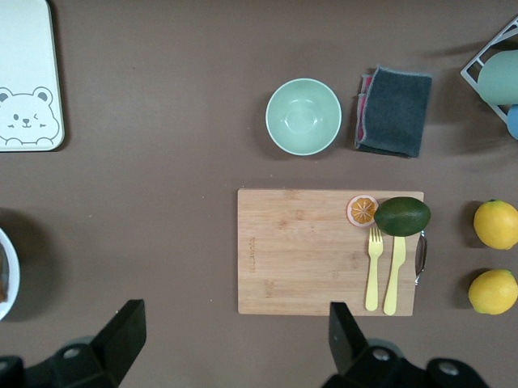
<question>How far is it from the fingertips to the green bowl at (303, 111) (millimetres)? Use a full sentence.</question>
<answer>The green bowl at (303, 111) sits 431 mm from the gripper's fingertips.</answer>
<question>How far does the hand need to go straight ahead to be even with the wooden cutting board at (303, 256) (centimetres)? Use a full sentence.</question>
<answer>Along where the gripper points, the separation between its tips and the wooden cutting board at (303, 256) is 39.9 cm.</answer>
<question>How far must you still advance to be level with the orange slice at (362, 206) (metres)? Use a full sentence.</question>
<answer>Looking down the gripper's axis, the fingertips are behind the orange slice at (362, 206) by 0.387 m.</answer>
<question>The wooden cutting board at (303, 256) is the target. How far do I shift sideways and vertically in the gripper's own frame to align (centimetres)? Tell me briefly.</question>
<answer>Move the gripper 9.1 cm right and 9.9 cm down.</answer>
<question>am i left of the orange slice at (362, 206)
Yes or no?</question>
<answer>Yes.</answer>
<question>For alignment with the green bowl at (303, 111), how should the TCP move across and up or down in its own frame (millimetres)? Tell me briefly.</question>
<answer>The gripper should go 86 mm right and 160 mm up.</answer>
